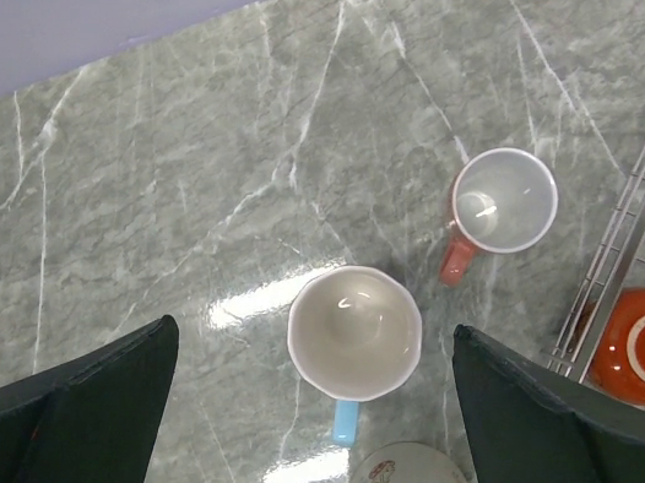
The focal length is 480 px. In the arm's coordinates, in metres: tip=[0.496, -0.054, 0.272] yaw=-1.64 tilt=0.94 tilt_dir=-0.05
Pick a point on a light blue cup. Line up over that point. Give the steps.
Light blue cup: at (354, 321)
Spot straight below the gripper: (333, 318)
Gap right in the picture ≈ 0.013 m
Gap up in the picture ≈ -0.002 m
Picture right, in the arm's axes = (cos(yaw), sin(yaw)) = (cos(-1.64), sin(-1.64)) = (-0.069, -0.998)
Picture up, in the arm's axes = (-sin(yaw), cos(yaw)) = (0.998, -0.069)
Move = gap right × picture right + gap up × picture up = 0.013 × (-0.069, -0.998) + (-0.002) × (0.998, -0.069) = (-0.003, -0.013) m
Goal = tip + move = (0.496, -0.054) + (-0.003, -0.013) = (0.493, -0.067) m
Length of the move = √((-0.003)² + (-0.013)²) = 0.013 m
Lined up to begin with (within 0.02 m)? 0.013 < 0.02, so yes
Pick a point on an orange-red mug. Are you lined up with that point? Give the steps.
Orange-red mug: at (502, 205)
Spot straight below the gripper: (333, 318)
Gap right in the picture ≈ 0.128 m
Gap up in the picture ≈ 0.087 m
Picture right, in the arm's axes = (cos(yaw), sin(yaw)) = (cos(-1.64), sin(-1.64)) = (-0.069, -0.998)
Picture up, in the arm's axes = (-sin(yaw), cos(yaw)) = (0.998, -0.069)
Move = gap right × picture right + gap up × picture up = 0.128 × (-0.069, -0.998) + 0.087 × (0.998, -0.069) = (0.078, -0.134) m
Goal = tip + move = (0.496, -0.054) + (0.078, -0.134) = (0.574, -0.188) m
Length of the move = √(0.078² + (-0.134)²) = 0.155 m
Lined up (within 0.02 m)? 0.155 ≥ 0.02, so no
